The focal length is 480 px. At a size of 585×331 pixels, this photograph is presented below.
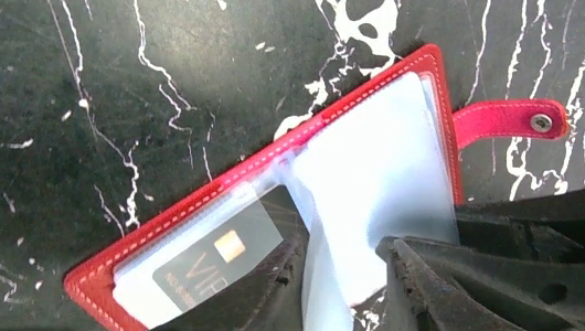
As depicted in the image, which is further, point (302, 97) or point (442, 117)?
point (442, 117)

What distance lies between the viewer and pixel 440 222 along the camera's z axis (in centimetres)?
20.1

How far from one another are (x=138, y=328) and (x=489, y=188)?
19.2 centimetres

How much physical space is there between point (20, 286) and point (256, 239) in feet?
0.240

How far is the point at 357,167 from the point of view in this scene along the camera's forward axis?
19.0cm

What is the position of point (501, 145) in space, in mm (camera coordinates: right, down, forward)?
(114, -11, 247)

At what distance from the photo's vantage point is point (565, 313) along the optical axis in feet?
0.425

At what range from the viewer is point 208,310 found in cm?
8.6

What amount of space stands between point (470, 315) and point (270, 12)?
112mm

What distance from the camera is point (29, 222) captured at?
0.145m

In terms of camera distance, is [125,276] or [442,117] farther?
[442,117]

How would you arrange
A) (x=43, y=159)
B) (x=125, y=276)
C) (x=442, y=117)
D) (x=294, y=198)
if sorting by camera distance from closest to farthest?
(x=43, y=159)
(x=125, y=276)
(x=294, y=198)
(x=442, y=117)

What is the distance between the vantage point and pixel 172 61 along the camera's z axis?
0.478ft

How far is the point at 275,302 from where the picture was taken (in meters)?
0.089

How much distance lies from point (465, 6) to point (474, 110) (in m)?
0.047

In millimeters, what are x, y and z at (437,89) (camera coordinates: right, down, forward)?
(62, -32, 199)

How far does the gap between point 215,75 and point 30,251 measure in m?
0.075

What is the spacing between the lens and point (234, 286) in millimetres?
99

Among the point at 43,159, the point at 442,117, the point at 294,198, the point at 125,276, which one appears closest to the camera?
the point at 43,159

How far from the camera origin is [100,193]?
152 mm

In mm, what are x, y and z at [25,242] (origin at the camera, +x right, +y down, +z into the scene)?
(-76, 22, 147)

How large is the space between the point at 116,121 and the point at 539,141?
0.752 feet

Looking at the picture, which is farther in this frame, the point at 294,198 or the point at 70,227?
the point at 294,198
